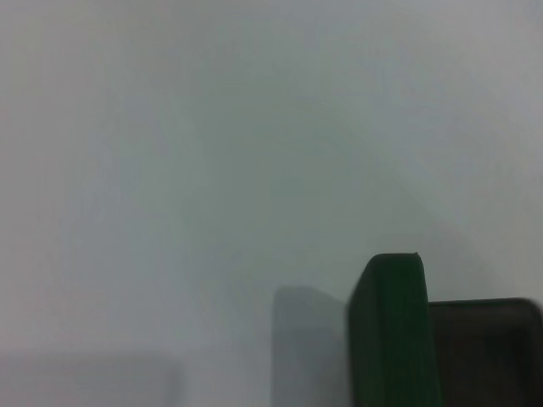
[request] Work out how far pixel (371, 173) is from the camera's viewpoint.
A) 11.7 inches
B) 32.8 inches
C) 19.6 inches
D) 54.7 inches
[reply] A
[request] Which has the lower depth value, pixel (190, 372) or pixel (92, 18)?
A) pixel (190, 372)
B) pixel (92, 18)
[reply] A
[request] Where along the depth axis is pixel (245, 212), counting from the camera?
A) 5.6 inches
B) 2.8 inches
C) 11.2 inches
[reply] C
